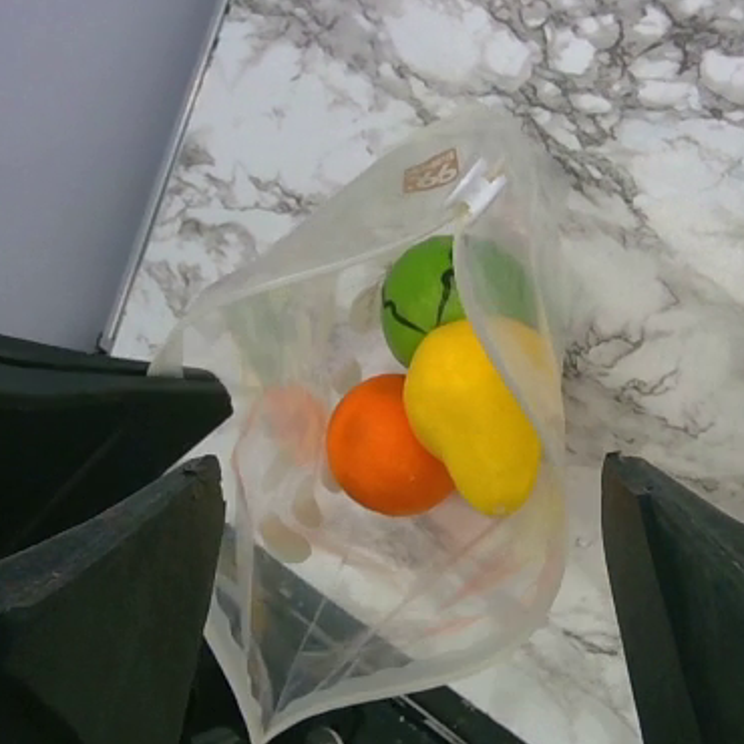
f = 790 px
Is the yellow fruit at pixel 471,415 to your left, gripper-wise?
Answer: no
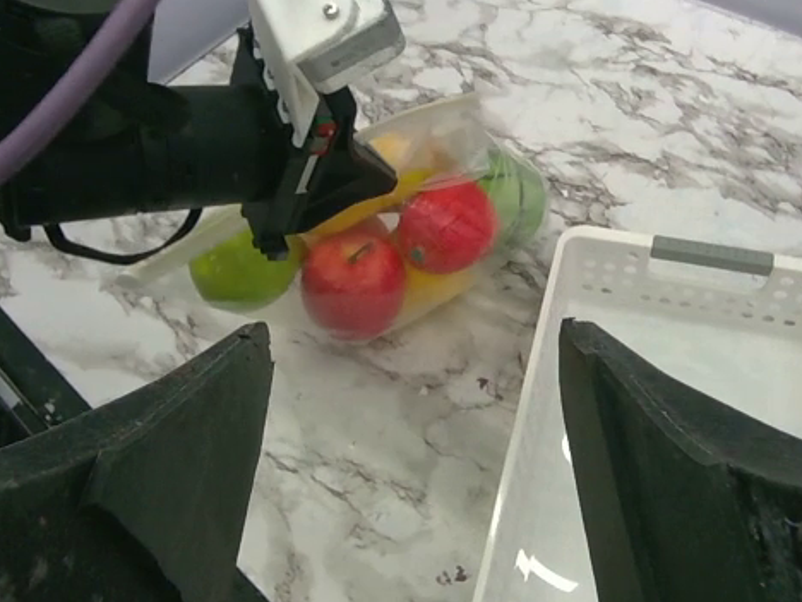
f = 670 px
Is the light green fruit at pixel 242,275 to your left, gripper-wise?
Answer: yes
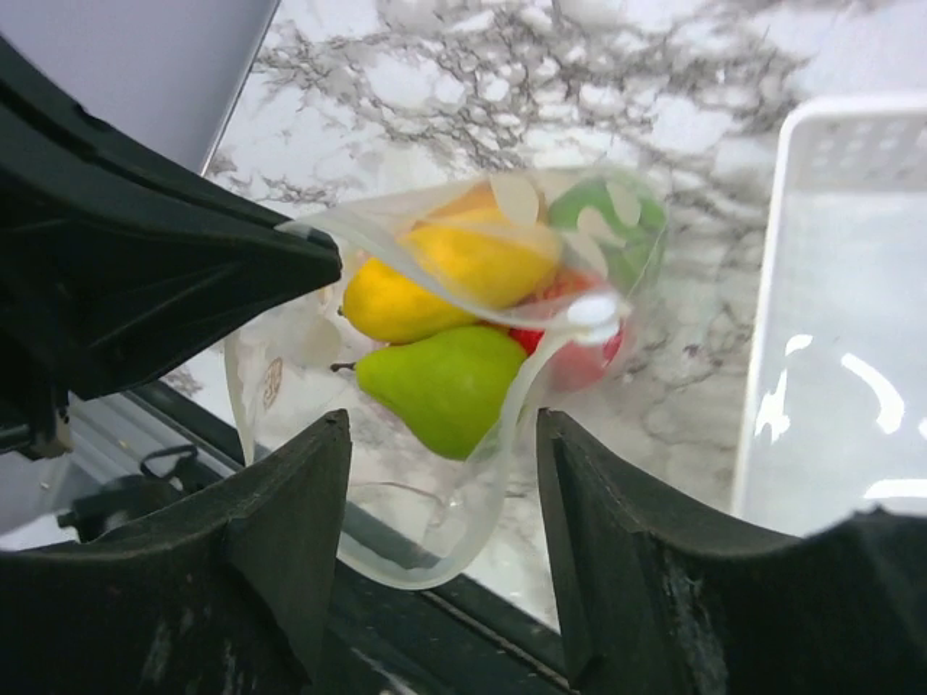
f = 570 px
Is the zipper at pixel 435,558 to your left, gripper-wise?
Answer: yes
